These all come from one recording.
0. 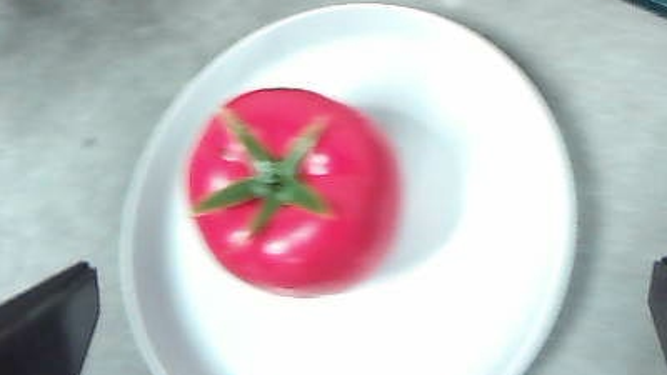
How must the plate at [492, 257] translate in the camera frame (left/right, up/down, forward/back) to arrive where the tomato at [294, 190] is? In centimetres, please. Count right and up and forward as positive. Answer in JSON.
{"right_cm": -7.2, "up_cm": 2.9, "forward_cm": -3.3}
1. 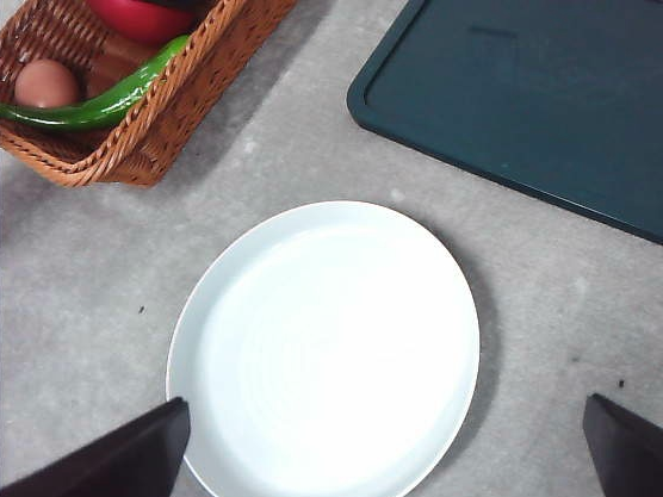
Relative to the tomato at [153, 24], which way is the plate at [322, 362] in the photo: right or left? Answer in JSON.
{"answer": "right"}
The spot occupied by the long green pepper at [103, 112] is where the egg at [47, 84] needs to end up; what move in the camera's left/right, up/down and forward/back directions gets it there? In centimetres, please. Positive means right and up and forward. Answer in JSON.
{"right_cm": 5.3, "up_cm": -2.8, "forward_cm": -1.8}
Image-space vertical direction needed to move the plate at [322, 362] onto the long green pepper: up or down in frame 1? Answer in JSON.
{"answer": "up"}
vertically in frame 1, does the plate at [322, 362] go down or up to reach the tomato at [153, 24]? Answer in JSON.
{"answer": "up"}
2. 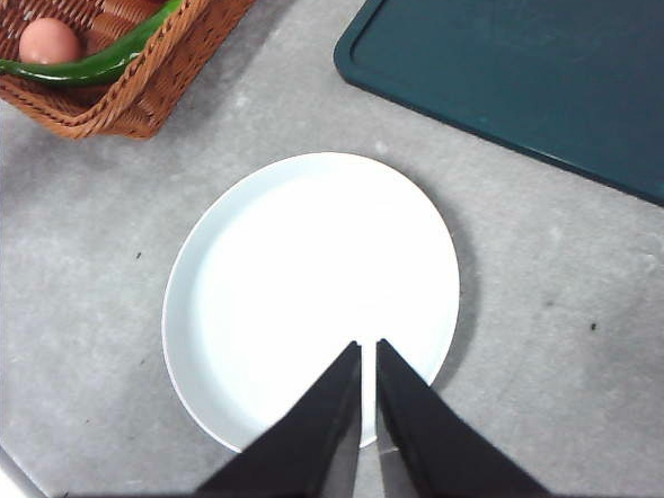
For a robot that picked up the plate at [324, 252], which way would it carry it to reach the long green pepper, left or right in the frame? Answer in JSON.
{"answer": "left"}
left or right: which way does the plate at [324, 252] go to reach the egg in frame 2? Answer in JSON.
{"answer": "left"}
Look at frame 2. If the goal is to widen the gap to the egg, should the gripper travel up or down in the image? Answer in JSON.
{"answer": "down"}
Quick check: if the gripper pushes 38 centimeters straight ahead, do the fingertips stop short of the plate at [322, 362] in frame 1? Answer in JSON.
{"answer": false}
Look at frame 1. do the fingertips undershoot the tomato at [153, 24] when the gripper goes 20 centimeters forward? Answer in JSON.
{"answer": true}
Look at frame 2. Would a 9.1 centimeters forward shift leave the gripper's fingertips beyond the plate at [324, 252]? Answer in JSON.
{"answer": false}
